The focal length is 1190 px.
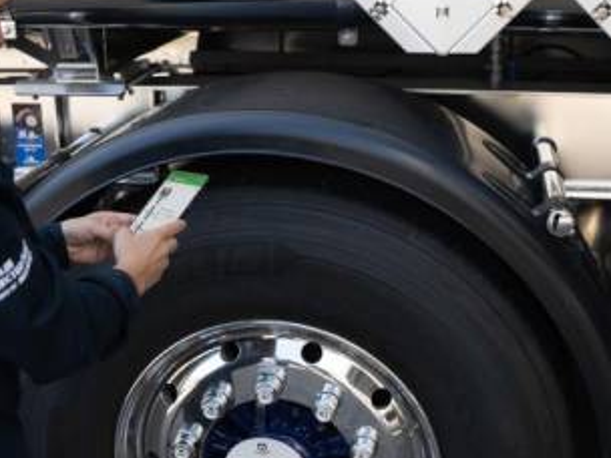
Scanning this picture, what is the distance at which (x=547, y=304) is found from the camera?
2.14 metres

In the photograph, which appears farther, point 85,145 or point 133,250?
point 85,145

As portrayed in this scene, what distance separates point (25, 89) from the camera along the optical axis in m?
2.61

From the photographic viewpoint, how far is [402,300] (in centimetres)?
216

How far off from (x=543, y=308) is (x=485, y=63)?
0.76m

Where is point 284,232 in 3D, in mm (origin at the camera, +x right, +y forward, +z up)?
(-39, 2188, -5)

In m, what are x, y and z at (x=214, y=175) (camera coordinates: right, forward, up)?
(-0.18, 2.29, 0.10)

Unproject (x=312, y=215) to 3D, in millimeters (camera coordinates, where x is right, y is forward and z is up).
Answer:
(13, 2191, 24)

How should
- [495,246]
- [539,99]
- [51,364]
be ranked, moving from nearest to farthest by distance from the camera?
[51,364], [495,246], [539,99]

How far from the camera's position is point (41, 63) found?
2.71 meters

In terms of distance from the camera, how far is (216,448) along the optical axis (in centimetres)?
237

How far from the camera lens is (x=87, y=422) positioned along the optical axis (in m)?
2.37

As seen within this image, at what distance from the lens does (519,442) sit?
2.22 metres

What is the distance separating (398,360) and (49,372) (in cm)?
81

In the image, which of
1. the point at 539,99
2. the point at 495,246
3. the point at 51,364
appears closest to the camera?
the point at 51,364

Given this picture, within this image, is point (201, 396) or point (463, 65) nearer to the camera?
point (201, 396)

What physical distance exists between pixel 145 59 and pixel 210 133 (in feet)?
2.45

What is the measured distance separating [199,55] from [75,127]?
392 mm

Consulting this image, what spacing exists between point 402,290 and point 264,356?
322mm

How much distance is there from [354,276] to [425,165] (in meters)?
0.24

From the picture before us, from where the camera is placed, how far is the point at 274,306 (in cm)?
222

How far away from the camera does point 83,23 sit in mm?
2465
